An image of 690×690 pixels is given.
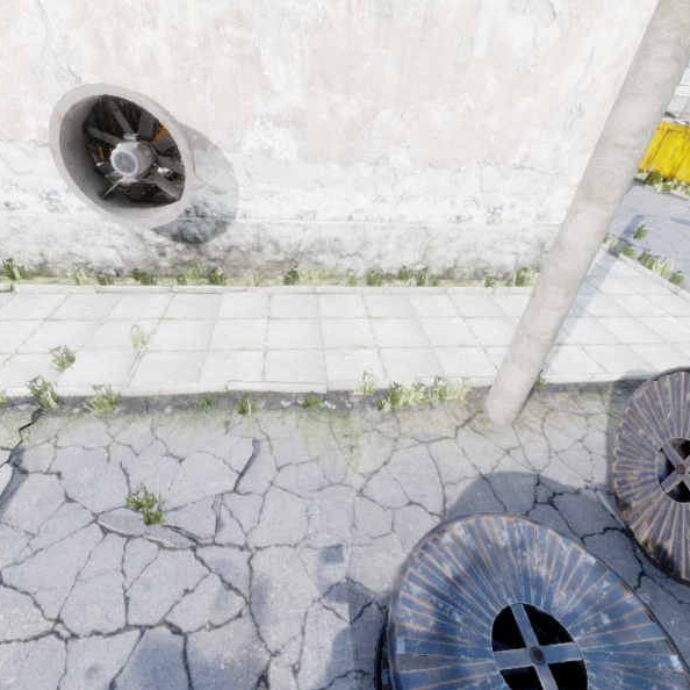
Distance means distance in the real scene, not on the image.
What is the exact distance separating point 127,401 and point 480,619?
506 centimetres

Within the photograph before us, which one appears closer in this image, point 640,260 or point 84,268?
point 84,268

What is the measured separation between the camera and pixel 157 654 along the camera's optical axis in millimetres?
3081

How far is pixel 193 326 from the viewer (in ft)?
22.7

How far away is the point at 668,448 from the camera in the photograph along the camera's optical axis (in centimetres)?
388

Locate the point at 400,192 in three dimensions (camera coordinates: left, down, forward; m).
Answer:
(-1.15, -3.17, 7.82)

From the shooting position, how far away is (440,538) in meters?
3.14

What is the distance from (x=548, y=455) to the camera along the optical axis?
198 inches

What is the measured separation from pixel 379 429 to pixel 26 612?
13.3 ft

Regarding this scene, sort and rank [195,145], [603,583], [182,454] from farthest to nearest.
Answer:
[195,145] → [182,454] → [603,583]

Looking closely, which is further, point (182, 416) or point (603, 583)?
point (182, 416)

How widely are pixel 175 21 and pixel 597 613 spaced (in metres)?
8.97

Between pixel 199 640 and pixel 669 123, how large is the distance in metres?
29.1

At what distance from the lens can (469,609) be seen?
273cm

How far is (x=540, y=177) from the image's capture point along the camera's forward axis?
7951mm

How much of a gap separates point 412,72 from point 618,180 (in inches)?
186

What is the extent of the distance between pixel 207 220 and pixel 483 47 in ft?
19.5

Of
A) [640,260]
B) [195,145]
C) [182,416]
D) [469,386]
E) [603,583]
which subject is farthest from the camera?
[640,260]

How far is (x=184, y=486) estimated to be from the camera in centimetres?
433

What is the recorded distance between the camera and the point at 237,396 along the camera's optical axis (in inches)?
219

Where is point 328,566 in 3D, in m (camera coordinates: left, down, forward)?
(0.17, 2.25, 3.72)

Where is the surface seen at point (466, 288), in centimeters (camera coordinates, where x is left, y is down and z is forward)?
(-279, -129, 858)
